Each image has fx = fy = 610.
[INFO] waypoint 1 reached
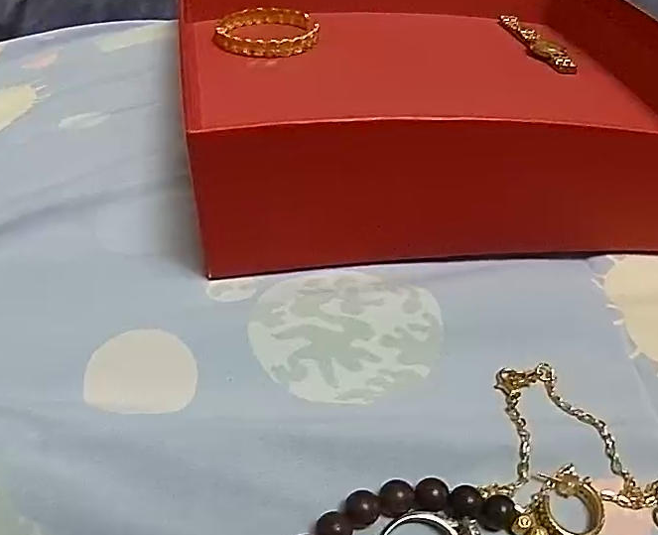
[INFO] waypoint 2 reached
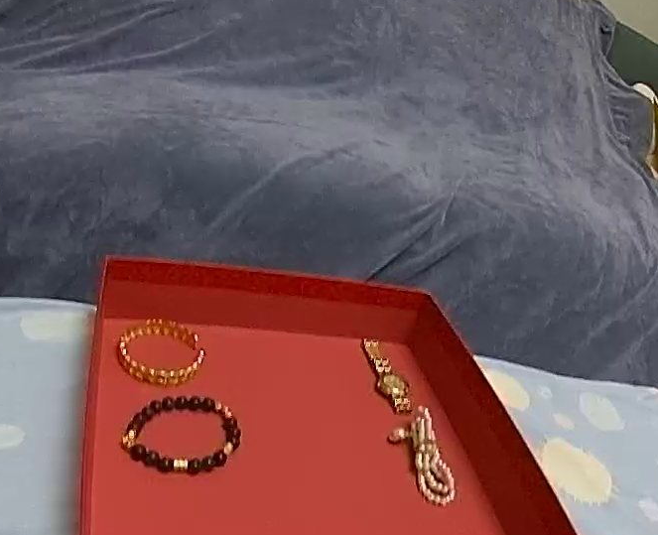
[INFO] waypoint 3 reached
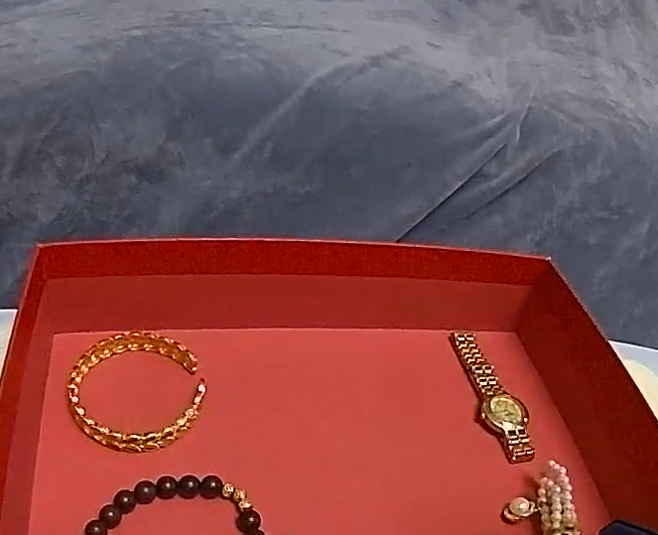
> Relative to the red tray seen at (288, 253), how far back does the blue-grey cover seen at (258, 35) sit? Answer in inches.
approximately 16.9 inches
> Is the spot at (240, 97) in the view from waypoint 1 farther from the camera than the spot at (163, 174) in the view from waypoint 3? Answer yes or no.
no
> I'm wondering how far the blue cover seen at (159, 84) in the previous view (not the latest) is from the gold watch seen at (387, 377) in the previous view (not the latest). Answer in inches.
approximately 29.7 inches
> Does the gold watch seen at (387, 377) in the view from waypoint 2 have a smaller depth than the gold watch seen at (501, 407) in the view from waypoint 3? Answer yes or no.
no
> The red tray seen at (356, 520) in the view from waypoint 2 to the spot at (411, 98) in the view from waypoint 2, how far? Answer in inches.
approximately 41.2 inches
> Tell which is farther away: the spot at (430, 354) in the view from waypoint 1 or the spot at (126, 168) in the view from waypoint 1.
the spot at (126, 168) in the view from waypoint 1
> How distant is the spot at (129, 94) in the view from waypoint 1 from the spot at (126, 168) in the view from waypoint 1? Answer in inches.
approximately 2.7 inches
